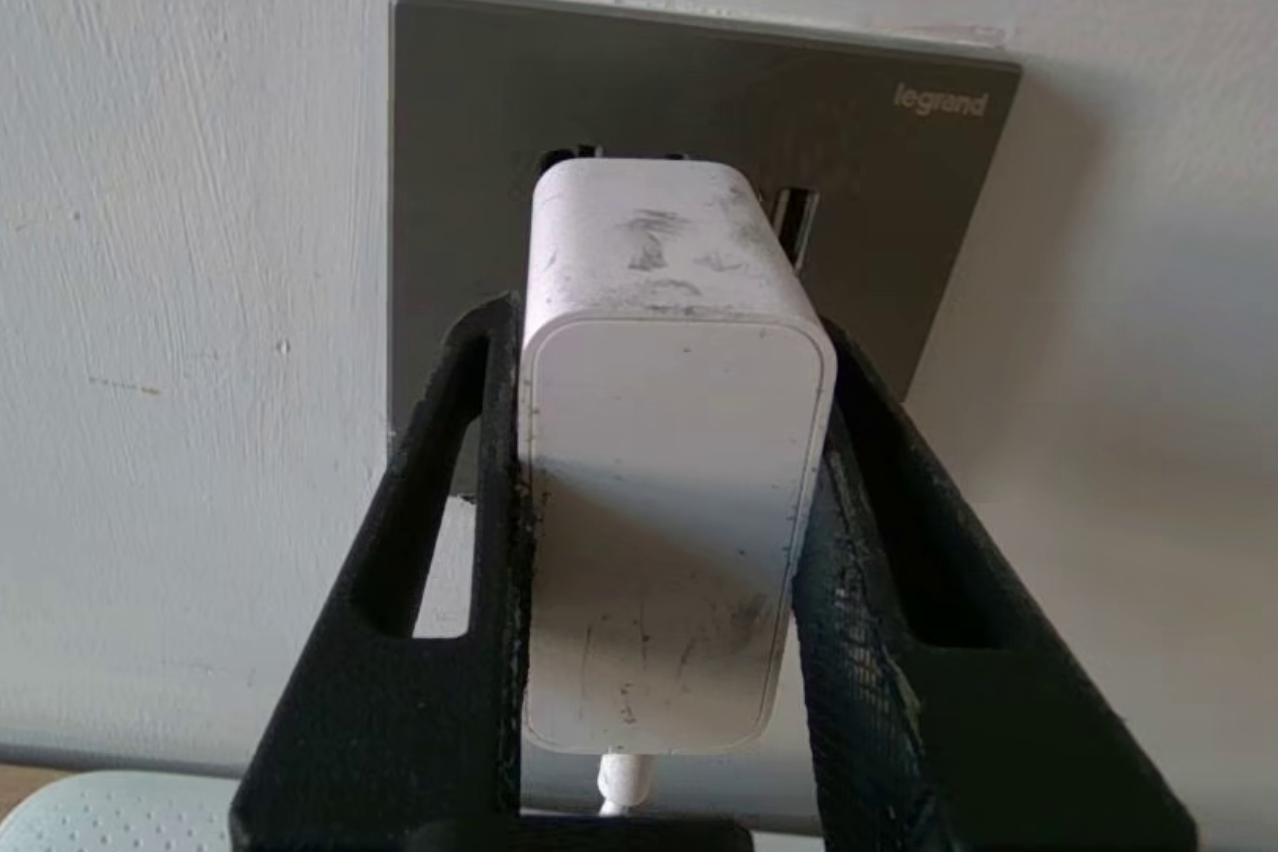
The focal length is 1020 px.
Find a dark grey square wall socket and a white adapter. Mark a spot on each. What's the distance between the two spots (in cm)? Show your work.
Dark grey square wall socket: pixel (854, 123), depth ≈ 14.6 cm
White adapter: pixel (679, 359), depth ≈ 9.3 cm
Offset across the image ≈ 4.7 cm
Depth offset = 14.6 − 9.3 = 5.3 cm
Total distance = √(offset across the image² + depth offset²) = √(4.7² + 5.3²) = 7.1 cm
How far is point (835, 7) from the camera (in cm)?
14.6
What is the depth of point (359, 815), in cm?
6.5
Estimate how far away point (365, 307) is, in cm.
17.5
